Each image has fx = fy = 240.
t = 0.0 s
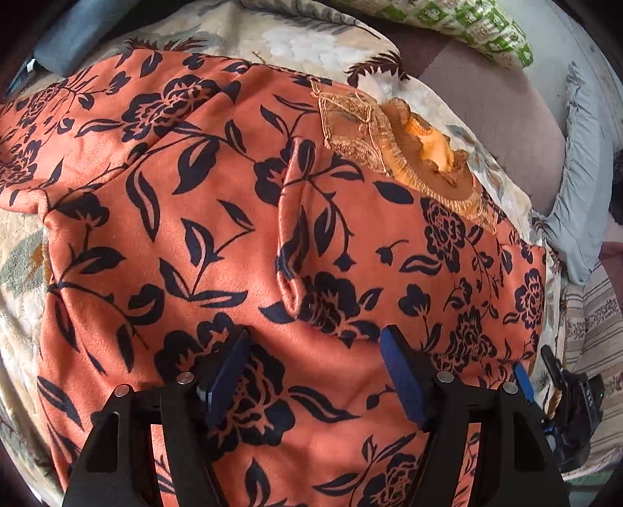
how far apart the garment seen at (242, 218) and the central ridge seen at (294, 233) about 3.0 cm
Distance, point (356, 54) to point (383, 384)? about 34.1 cm
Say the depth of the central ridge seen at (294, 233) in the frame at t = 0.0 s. about 13.2 cm
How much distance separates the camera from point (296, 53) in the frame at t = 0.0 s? about 18.4 cm
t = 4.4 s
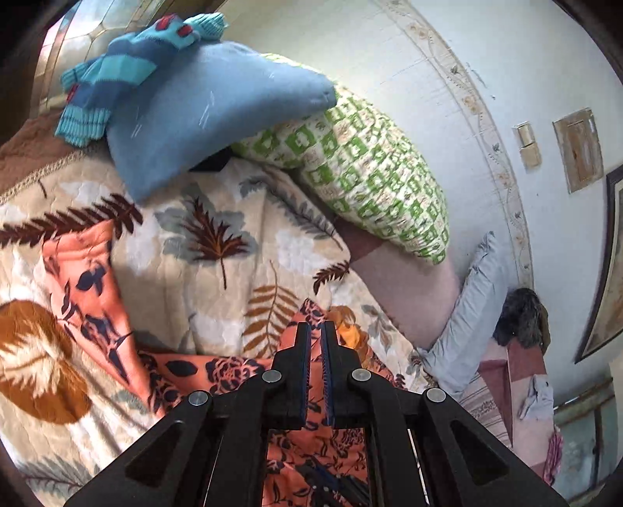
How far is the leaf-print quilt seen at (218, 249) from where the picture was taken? about 31.5 cm
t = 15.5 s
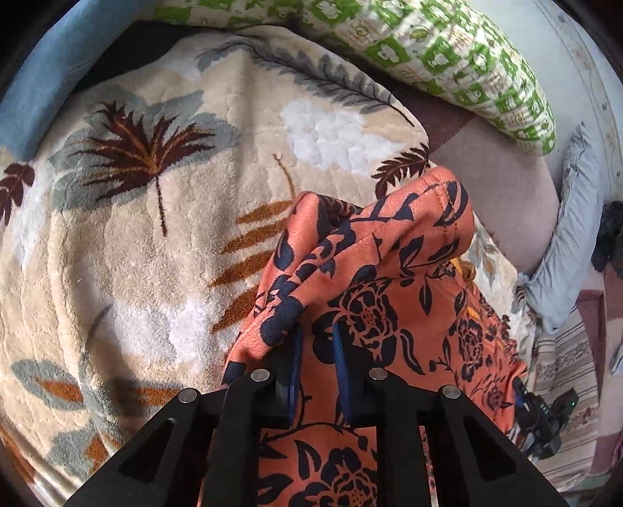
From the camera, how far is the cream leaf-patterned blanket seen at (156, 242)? about 11.4 cm
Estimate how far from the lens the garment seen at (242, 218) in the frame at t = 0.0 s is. about 12.8 cm
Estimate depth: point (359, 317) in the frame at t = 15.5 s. about 14.3 cm
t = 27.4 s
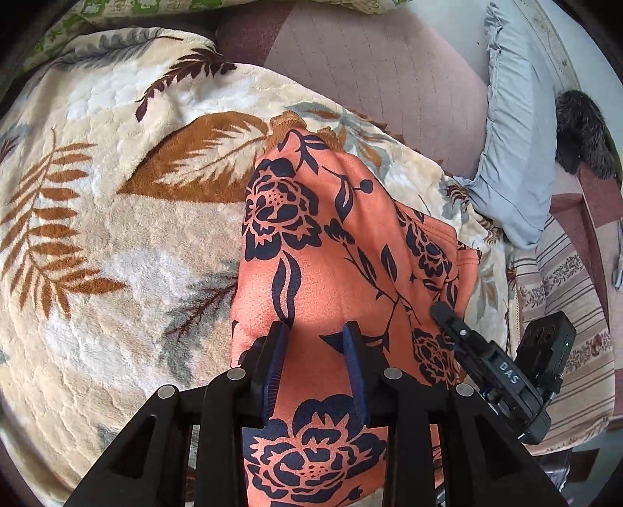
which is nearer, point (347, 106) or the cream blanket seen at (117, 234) the cream blanket seen at (117, 234)
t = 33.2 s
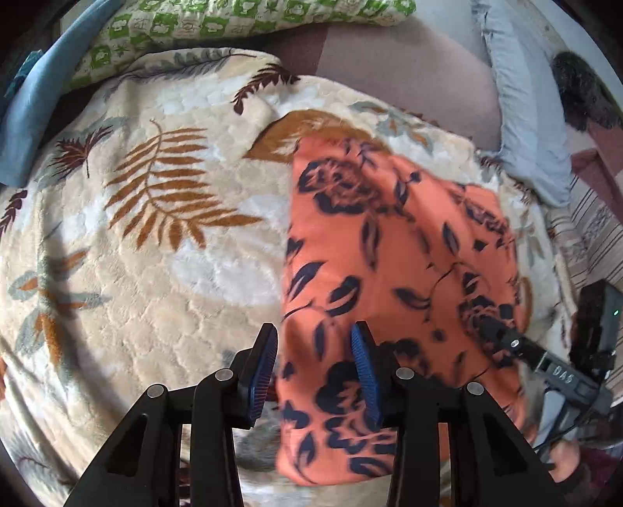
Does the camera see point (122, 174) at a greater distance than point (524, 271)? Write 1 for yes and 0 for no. 0
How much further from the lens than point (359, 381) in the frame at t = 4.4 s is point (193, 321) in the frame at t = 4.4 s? about 17.6 cm
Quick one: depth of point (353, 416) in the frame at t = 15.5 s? about 6.4 cm
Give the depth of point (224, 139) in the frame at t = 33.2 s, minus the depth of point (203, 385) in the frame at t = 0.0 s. 17.4 cm
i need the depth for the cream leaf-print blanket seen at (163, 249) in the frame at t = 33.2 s about 18.1 cm
